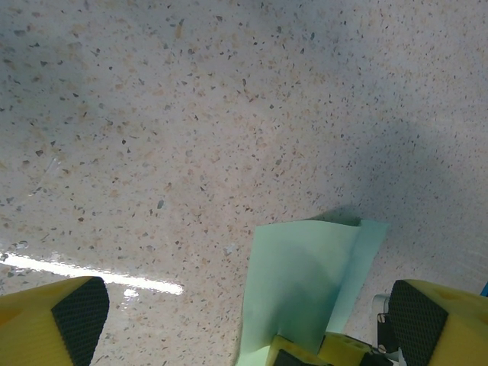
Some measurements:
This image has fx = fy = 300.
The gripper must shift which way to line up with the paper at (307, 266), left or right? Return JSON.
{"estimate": "right"}
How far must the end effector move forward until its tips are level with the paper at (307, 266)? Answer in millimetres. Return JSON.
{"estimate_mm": 135}
